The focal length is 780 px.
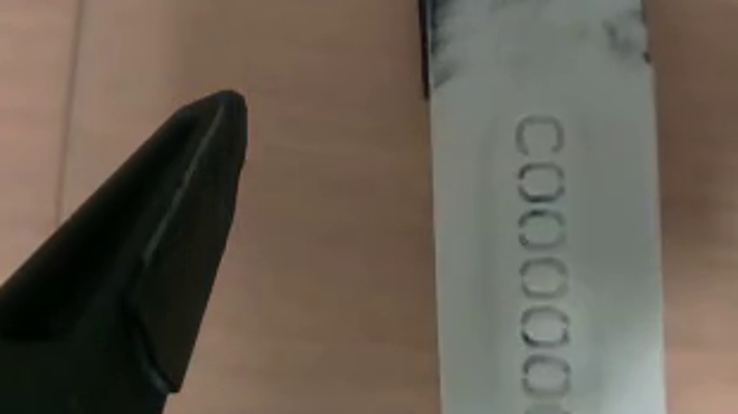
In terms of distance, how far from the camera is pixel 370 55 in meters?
0.16

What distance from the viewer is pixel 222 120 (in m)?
0.12

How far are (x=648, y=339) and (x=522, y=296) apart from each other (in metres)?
0.02

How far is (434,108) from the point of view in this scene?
0.14 meters

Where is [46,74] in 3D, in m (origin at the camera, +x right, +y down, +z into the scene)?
(-0.064, -0.027, 0.164)

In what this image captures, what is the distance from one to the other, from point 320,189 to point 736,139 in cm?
8.4

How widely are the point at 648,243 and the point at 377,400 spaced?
2.32 inches

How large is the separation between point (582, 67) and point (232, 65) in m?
0.07

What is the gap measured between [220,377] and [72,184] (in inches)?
1.88

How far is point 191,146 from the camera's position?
108mm

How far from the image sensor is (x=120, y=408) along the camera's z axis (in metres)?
0.09

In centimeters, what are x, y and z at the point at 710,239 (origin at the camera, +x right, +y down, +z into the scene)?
(6.7, 0.7, 14.6)

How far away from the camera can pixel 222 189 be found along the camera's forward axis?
11.7cm

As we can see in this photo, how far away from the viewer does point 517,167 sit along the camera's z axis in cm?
13.7

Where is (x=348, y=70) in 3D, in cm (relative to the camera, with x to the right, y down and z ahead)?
(-0.4, -2.8, 15.6)

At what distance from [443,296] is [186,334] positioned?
5.2 cm

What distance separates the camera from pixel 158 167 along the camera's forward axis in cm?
10.4

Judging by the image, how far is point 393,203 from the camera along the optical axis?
15.4 cm
